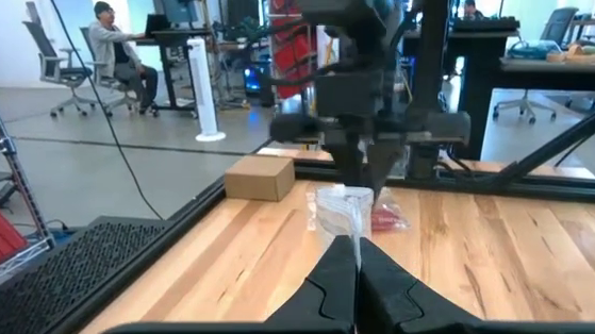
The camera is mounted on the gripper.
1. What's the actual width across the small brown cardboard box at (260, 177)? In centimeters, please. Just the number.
13.2
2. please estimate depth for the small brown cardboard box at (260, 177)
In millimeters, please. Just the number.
630
